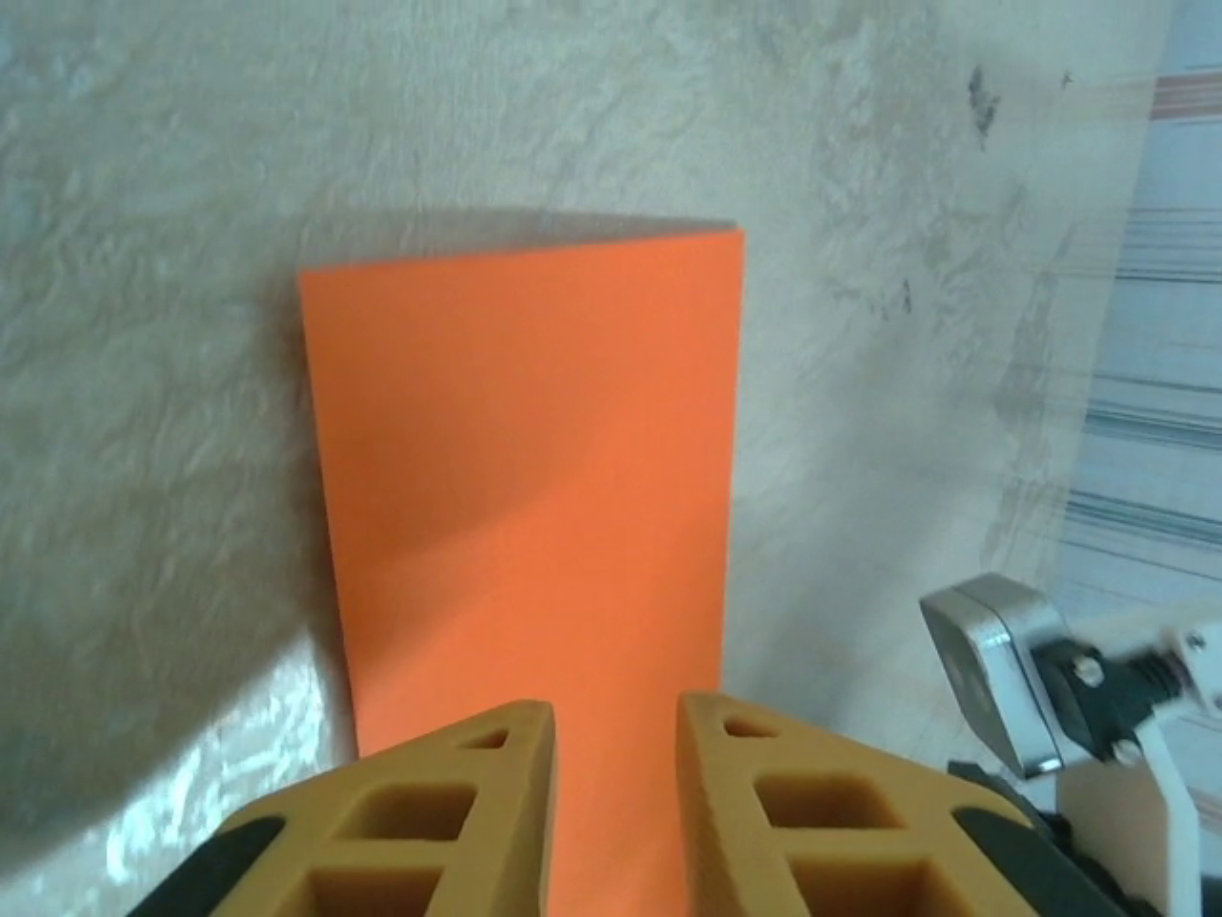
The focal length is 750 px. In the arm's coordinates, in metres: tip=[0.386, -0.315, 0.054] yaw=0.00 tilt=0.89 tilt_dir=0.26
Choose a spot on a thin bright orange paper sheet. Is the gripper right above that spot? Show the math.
Thin bright orange paper sheet: at (524, 409)
Where the gripper would land: (450, 643)
Error right in the picture ≈ 0.014 m
Error up in the picture ≈ 0.035 m
Picture right, in the arm's axes = (cos(yaw), sin(yaw)) = (cos(0.00), sin(0.00)) = (1.000, 0.000)
Picture up, in the arm's axes = (-sin(yaw), cos(yaw)) = (0.000, 1.000)
Move = error right * picture right + error up * picture up = 0.014 * (1.000, 0.000) + 0.035 * (0.000, 1.000) = (0.014, 0.035) m
Goal = tip + move = (0.386, -0.315) + (0.014, 0.035) = (0.400, -0.280) m
Distance to move = sqrt(0.014^2 + 0.035^2) = 0.038 m
Lined up (within 0.02 m)? 0.038 >= 0.02, so no
